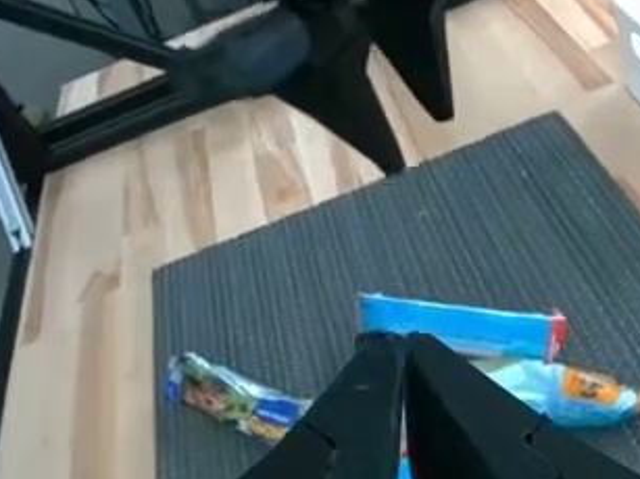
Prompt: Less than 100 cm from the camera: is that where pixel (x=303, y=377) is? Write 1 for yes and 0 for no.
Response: 1

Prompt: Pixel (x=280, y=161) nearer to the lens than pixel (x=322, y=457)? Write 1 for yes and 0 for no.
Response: 0

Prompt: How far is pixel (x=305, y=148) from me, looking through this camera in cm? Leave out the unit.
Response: 61.9

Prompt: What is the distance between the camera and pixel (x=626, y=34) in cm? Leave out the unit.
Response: 47.7

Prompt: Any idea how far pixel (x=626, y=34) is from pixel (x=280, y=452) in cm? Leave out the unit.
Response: 49.6

